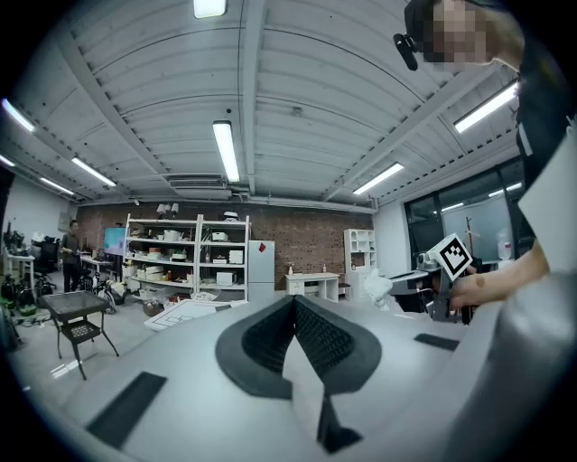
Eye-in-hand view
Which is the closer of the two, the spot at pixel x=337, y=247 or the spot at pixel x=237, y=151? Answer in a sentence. Between the spot at pixel x=337, y=247 and the spot at pixel x=237, y=151, the lens is nearest to the spot at pixel x=237, y=151.
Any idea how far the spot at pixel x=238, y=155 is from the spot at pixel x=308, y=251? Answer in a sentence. As the crow flies, the spot at pixel x=238, y=155 to the spot at pixel x=308, y=251 is 9.0 feet.
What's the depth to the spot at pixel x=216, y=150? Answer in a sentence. The spot at pixel x=216, y=150 lies at roughly 6.4 feet from the camera.
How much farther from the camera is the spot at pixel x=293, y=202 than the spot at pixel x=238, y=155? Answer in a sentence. The extra depth of the spot at pixel x=293, y=202 over the spot at pixel x=238, y=155 is 3.9 feet.
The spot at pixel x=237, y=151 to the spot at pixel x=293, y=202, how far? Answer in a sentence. In the real scene, the spot at pixel x=237, y=151 and the spot at pixel x=293, y=202 are separated by 5.7 feet, point to point.
